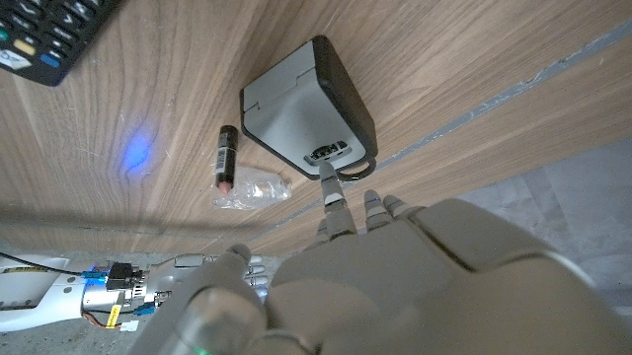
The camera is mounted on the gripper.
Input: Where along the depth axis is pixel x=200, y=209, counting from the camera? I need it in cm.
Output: 41.4cm
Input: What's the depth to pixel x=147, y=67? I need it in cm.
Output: 16.6cm
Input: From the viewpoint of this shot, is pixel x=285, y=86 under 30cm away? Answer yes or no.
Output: yes
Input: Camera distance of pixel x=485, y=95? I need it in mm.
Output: 223mm
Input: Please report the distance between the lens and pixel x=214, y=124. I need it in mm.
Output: 225mm
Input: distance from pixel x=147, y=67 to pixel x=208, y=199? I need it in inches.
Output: 9.7in
